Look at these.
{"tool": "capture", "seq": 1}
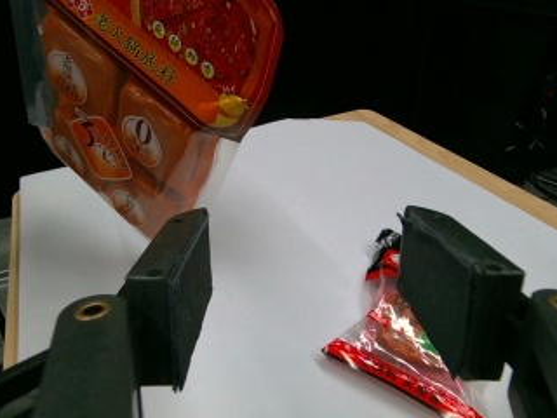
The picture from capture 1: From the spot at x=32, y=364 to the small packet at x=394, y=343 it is 25.2 centimeters.
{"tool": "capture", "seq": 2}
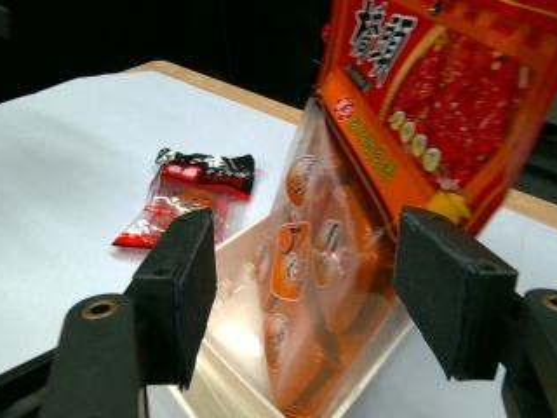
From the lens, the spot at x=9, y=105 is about 56.2 centimeters away.
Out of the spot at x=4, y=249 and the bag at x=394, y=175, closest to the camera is the bag at x=394, y=175.
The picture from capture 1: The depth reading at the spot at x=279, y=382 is 26.5 centimeters.
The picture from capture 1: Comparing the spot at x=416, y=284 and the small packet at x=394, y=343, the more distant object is the small packet at x=394, y=343.
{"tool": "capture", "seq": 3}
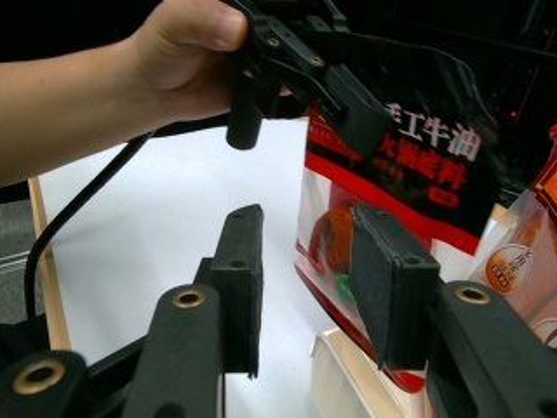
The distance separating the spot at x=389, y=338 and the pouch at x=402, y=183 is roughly 10.0 centimeters.
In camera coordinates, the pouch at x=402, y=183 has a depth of 16.5 centimeters.
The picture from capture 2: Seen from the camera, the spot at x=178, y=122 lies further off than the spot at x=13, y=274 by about 21.3 centimeters.
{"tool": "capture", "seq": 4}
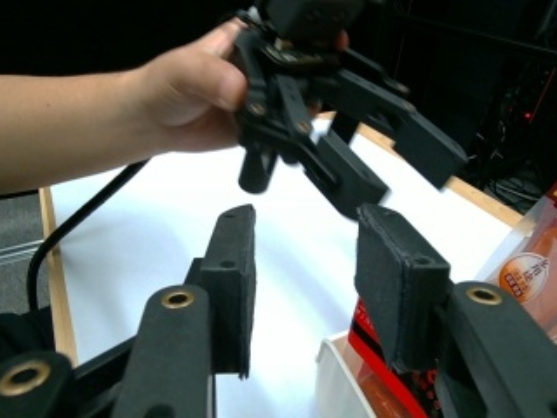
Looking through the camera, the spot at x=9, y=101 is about 29.0 centimeters away.
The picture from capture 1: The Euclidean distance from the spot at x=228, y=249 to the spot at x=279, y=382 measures 14.6 centimeters.
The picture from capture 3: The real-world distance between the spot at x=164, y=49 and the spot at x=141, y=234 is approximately 26.6 centimeters.
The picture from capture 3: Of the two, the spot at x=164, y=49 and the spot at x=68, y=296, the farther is the spot at x=68, y=296.
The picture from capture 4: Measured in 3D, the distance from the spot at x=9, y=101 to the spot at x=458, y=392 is 34.8 centimeters.
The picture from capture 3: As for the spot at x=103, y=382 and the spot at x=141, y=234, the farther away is the spot at x=141, y=234.
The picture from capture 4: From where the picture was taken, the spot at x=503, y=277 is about 25.6 centimeters away.
